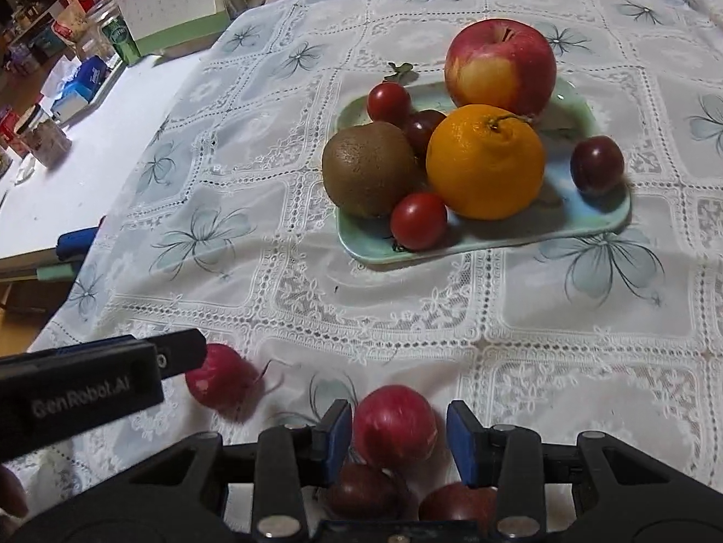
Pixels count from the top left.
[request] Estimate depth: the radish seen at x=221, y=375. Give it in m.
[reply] Maybe 0.195 metres.
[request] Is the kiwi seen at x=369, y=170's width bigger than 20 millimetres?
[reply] yes
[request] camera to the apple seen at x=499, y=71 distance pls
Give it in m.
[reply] Around 0.205 metres.
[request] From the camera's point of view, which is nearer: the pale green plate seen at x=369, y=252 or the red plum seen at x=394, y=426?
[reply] the red plum
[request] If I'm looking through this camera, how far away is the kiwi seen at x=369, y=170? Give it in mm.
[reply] Roughly 224 millimetres.
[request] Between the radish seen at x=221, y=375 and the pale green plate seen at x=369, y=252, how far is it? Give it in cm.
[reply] That's roughly 11.1 centimetres.
